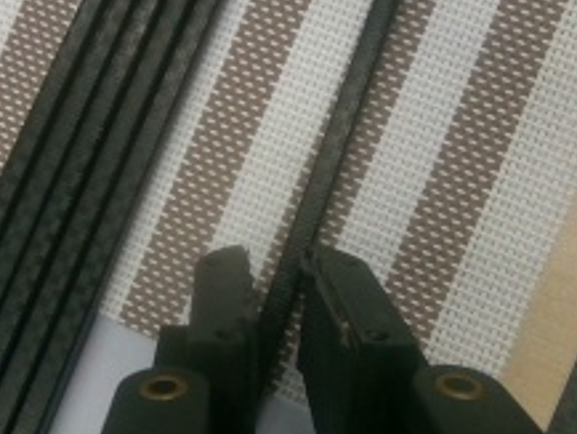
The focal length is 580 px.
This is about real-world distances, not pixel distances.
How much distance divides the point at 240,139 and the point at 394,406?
6.3 centimetres

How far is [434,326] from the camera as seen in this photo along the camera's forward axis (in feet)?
0.371

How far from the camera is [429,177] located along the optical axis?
0.381 feet

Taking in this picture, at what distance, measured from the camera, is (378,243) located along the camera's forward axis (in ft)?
0.376

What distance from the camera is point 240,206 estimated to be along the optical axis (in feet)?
0.378

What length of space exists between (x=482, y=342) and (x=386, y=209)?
3.1cm

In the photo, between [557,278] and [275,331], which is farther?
[557,278]

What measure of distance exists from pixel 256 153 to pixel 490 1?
0.177 feet

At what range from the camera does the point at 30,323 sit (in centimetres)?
10.8

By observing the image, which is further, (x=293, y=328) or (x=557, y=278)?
(x=557, y=278)

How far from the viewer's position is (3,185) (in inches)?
4.36

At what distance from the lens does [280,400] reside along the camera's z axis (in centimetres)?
11.1

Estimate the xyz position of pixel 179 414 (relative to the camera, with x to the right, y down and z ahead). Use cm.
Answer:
(-1.2, 2.2, 6.1)

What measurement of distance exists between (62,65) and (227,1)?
1.41 inches

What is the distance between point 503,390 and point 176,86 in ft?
0.262

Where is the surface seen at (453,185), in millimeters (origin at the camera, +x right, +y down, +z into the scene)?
(31, -6, 116)

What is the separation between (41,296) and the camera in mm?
109

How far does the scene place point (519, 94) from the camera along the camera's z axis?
11.8 centimetres

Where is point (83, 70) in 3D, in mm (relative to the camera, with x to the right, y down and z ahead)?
(-41, -30, 115)

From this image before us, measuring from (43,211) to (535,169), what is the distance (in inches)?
3.77
